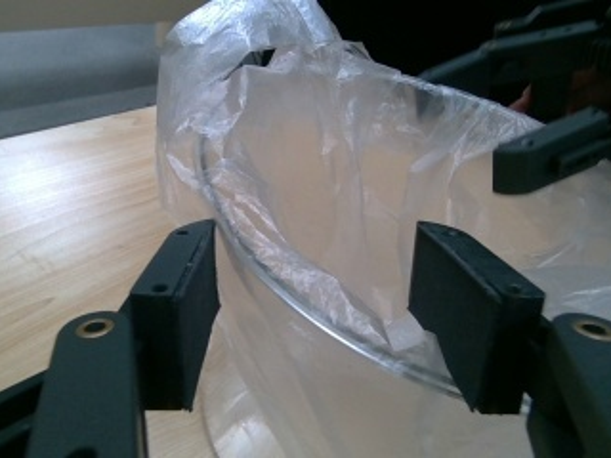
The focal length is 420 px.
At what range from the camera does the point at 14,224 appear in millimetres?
280

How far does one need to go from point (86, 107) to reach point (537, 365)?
6.087 ft

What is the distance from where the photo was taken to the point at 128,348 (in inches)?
2.34

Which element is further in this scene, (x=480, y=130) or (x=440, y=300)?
(x=480, y=130)

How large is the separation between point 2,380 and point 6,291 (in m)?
0.061

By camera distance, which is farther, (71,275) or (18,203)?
(18,203)

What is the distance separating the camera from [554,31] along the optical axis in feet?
0.679

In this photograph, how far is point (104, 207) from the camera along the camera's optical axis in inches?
12.33

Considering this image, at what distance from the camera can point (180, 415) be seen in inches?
8.44

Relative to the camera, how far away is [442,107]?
8.41 inches

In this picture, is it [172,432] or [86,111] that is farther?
[86,111]

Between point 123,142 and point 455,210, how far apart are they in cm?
30.8

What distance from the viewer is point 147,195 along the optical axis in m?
0.335

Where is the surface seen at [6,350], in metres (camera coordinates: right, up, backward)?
(-0.164, -0.066, -0.215)

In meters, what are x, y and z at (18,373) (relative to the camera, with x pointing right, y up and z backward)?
(-0.152, -0.076, -0.208)

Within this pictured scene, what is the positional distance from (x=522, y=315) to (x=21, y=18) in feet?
5.275

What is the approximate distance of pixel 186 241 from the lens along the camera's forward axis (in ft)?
0.292
